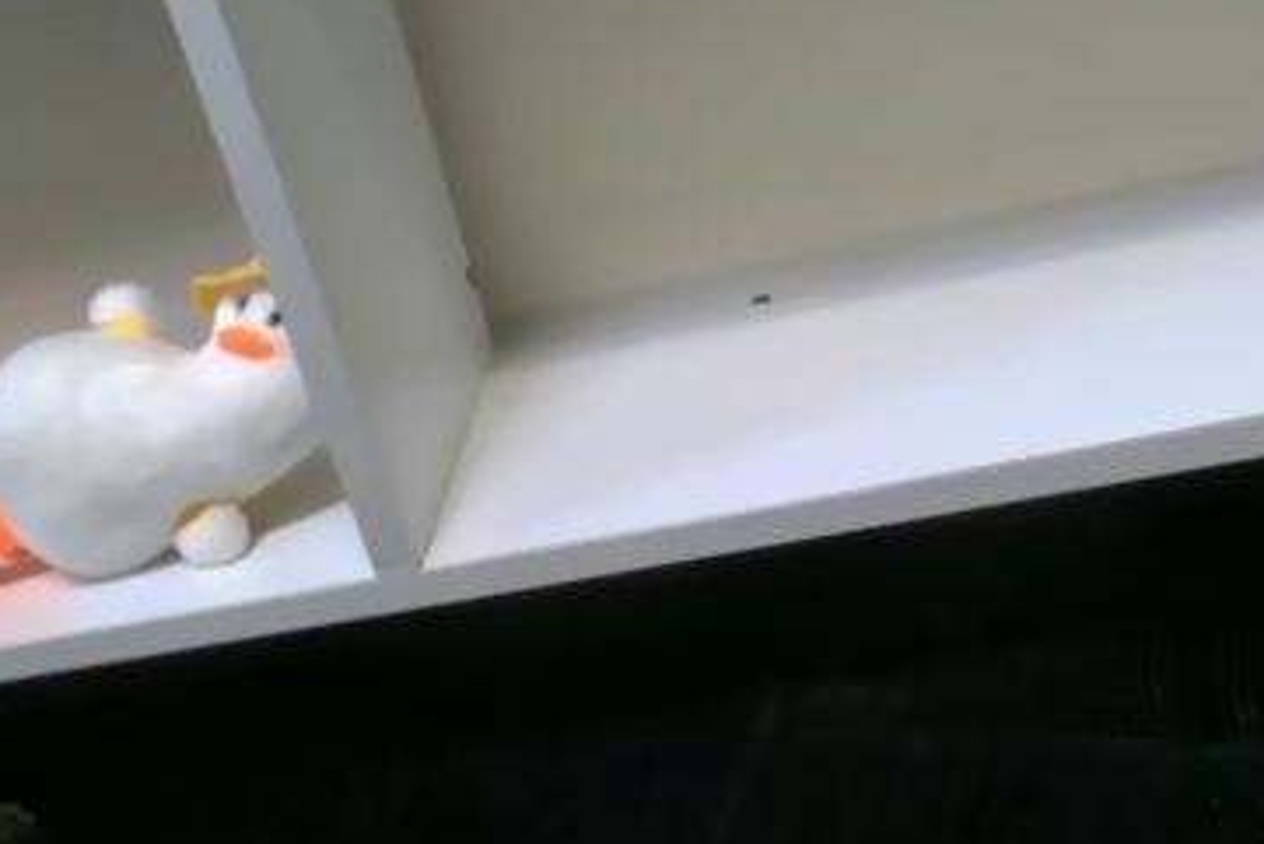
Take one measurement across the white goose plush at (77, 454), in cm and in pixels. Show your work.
Real size ≈ 7.5 cm
Opposite edges: (56, 335), (100, 576)
Apparent size = √((100 − 56)² + (576 − 335)²) = 245 px
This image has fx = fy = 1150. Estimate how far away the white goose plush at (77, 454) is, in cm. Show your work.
Distance = focal length × real size ÷ apparent size = 1150 × 7.5 ÷ 245 = 35.2 cm
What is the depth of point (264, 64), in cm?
27.1
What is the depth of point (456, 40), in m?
0.445
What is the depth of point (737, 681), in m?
0.386
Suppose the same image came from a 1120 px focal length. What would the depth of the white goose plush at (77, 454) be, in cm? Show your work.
Distance = focal length × real size ÷ apparent size = 1120 × 7.5 ÷ 245 = 34.3 cm
